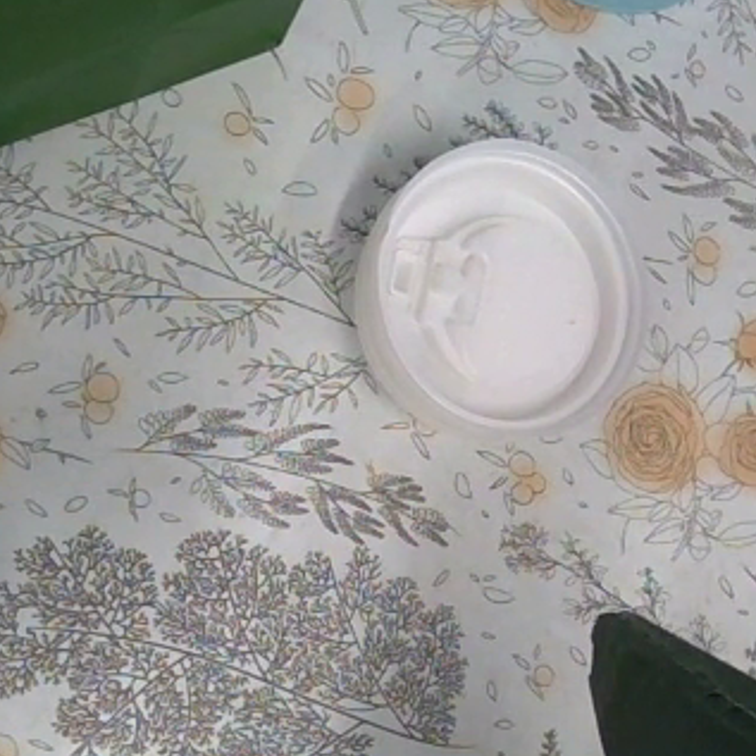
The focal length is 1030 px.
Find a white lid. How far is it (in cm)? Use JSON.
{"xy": [494, 292], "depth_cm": 32.6}
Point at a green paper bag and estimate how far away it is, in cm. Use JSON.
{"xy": [72, 5], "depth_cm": 24.7}
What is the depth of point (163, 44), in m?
0.290
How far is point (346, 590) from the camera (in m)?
0.337
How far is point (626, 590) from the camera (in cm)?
35.8
